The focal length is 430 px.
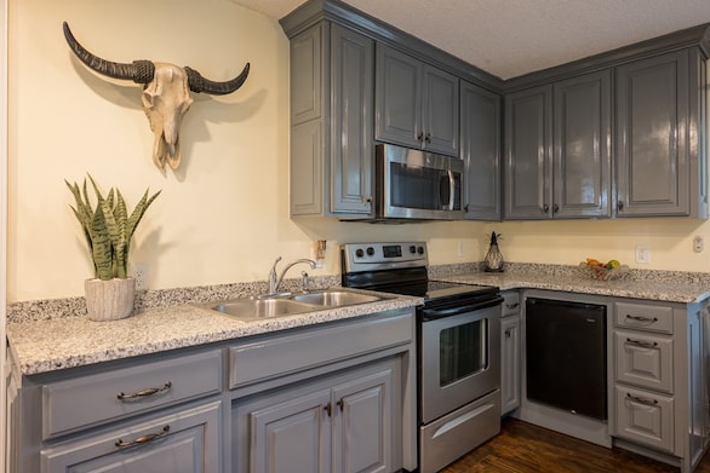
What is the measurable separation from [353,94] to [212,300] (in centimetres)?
124

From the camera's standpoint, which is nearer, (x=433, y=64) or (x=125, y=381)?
(x=125, y=381)

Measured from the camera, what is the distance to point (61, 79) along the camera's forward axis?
1658mm

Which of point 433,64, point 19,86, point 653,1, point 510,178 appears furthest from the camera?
point 510,178

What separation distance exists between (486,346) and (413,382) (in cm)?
65

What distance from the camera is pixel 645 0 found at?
2.05m

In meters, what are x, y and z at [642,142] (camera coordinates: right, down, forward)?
(1.77, -0.58, 2.56)

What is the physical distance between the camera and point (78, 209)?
167 cm

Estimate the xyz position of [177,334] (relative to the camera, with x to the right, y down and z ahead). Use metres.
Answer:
(-0.57, 0.31, 1.38)

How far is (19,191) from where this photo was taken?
158 centimetres

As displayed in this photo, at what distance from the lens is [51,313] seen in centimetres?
164

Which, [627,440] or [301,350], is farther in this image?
[627,440]

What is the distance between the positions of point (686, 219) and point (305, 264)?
2.39 metres

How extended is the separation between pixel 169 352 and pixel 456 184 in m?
1.98

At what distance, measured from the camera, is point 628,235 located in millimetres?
2890

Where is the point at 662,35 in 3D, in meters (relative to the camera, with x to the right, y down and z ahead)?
(1.79, -1.17, 2.42)

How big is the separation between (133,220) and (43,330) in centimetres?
47

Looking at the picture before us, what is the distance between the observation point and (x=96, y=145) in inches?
68.5

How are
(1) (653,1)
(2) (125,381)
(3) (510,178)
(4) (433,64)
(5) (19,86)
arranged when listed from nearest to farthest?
1. (2) (125,381)
2. (5) (19,86)
3. (1) (653,1)
4. (4) (433,64)
5. (3) (510,178)

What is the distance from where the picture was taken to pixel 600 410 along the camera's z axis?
2.45 metres

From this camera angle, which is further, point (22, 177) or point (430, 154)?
point (430, 154)

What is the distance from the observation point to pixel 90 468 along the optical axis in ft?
4.00

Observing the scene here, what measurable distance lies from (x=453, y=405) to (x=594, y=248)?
1648 millimetres
